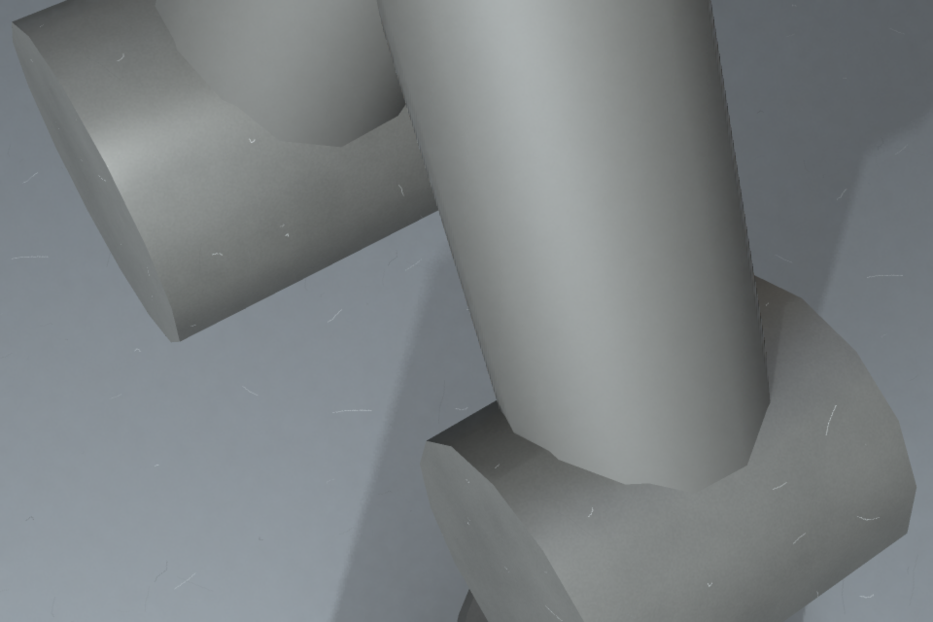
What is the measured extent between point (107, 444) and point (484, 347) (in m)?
0.33

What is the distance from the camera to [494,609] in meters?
0.41

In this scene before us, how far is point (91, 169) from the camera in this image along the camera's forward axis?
357 millimetres

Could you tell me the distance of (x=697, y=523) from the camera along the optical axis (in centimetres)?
34.3

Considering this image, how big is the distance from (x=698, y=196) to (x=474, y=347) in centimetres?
35.5

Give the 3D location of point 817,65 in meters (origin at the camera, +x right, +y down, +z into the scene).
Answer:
(0.227, -0.158, 0.779)

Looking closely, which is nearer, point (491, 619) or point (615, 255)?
point (615, 255)

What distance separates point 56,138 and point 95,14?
0.07 metres

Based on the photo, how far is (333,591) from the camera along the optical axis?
1.876 feet

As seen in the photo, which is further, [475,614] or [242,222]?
[475,614]

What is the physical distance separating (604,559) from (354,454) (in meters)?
0.30

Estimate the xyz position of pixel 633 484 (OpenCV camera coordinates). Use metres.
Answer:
(0.047, 0.049, 0.342)

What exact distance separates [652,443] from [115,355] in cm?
39.9

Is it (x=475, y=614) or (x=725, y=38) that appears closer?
(x=475, y=614)

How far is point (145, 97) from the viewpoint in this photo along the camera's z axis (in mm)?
330

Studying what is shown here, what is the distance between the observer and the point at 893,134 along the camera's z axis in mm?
743

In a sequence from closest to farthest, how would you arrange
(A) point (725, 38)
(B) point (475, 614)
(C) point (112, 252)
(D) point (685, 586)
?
(D) point (685, 586), (C) point (112, 252), (B) point (475, 614), (A) point (725, 38)

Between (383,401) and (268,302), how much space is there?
93 mm

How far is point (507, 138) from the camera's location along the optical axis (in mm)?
290

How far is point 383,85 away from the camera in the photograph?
0.34 m

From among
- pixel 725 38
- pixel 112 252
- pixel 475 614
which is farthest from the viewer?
pixel 725 38

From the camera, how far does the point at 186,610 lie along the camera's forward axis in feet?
1.86

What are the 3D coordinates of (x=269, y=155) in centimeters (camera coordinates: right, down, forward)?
(-5.6, -4.4, 34.3)
